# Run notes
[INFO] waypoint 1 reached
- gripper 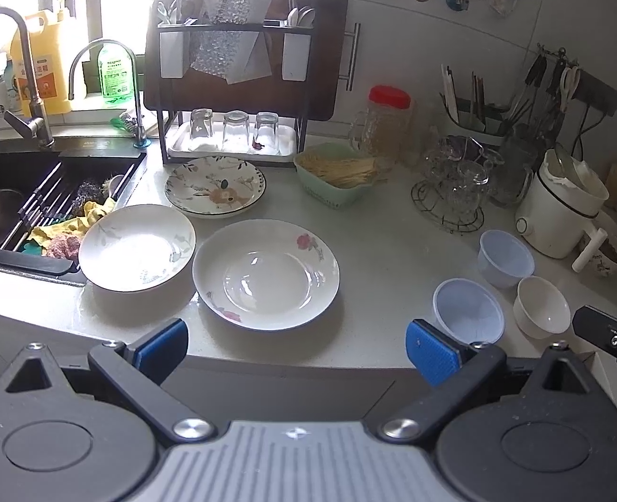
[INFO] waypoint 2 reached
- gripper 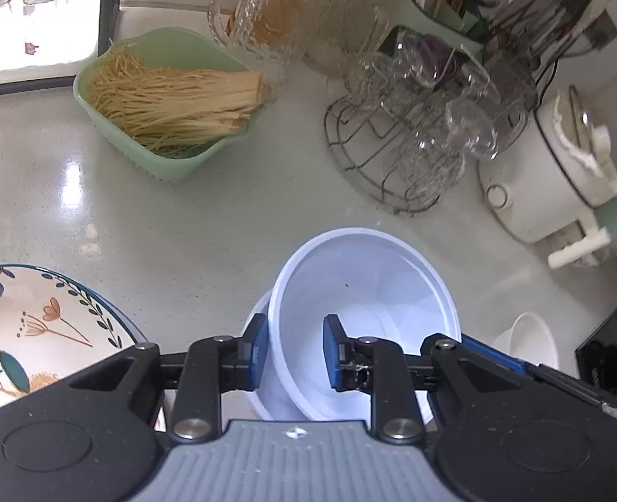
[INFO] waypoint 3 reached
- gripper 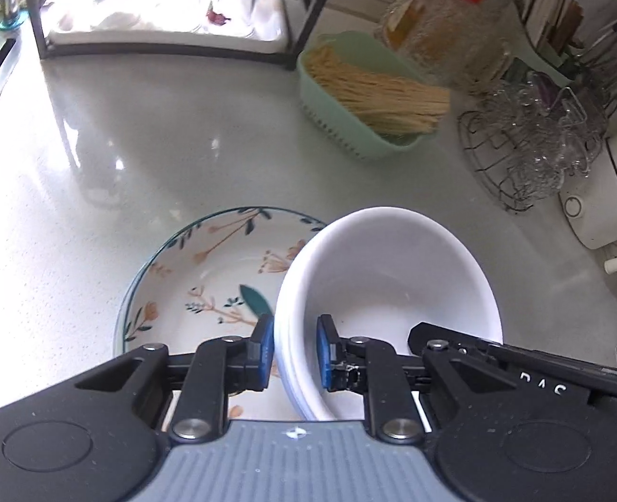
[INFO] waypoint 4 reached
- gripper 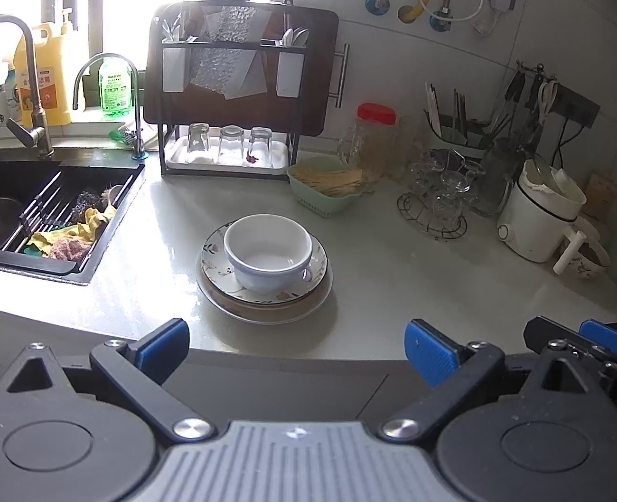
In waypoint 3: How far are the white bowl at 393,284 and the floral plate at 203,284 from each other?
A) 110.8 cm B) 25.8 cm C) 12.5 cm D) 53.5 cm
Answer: C
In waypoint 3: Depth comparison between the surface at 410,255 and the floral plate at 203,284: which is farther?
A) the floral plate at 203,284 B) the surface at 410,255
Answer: A
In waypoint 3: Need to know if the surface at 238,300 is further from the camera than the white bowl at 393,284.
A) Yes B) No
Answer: A
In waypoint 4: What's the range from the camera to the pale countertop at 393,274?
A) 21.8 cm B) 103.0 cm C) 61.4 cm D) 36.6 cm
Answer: C
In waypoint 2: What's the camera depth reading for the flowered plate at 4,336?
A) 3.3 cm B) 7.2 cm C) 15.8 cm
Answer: C
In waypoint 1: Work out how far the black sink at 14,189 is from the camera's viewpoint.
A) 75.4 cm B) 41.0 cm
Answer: A
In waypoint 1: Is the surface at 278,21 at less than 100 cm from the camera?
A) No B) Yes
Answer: B
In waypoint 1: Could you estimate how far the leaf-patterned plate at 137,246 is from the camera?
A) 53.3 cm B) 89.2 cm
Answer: A
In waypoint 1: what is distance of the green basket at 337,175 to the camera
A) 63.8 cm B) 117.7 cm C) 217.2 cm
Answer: A
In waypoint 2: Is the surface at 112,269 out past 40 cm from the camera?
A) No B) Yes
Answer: A
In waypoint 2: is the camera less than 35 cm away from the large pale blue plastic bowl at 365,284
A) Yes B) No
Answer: A
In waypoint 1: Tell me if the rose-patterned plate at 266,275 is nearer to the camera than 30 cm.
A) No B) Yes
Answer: A
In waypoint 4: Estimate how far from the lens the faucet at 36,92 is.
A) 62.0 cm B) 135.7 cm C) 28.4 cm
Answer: A
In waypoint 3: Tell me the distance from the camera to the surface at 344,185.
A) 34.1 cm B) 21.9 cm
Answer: A
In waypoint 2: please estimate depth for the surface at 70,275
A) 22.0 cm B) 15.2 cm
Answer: A
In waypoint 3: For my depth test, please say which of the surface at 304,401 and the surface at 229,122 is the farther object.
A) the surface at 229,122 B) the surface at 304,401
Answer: A
